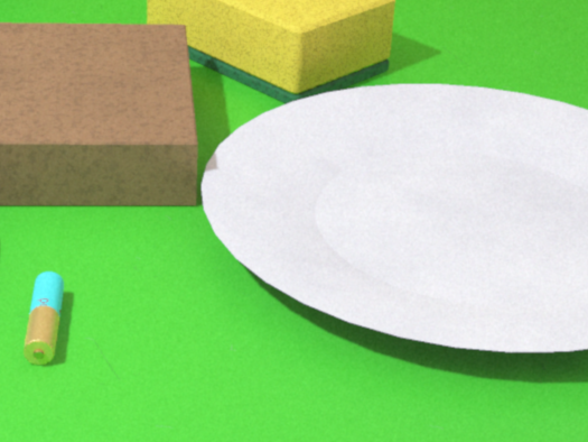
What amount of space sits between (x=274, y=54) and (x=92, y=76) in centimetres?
9.4

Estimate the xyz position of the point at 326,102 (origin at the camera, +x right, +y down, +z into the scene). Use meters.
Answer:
(0.015, -0.053, 0.661)

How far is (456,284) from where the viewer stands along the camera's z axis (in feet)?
1.814

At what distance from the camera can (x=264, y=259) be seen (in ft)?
1.776

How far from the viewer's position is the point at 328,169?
2.046ft

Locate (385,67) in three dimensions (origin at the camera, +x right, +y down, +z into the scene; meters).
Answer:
(0.045, -0.076, 0.727)

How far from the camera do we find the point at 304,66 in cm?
68.0

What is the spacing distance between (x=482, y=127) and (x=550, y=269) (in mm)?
112

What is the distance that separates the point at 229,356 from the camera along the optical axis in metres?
0.511

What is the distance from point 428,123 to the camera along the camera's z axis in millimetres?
658

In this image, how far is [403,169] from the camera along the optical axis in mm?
631

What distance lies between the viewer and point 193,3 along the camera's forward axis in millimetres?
713

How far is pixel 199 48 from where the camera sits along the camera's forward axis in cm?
72.0

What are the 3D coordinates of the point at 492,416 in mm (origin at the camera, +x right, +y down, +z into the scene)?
(66, 65, 490)

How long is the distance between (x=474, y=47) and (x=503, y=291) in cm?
24.2
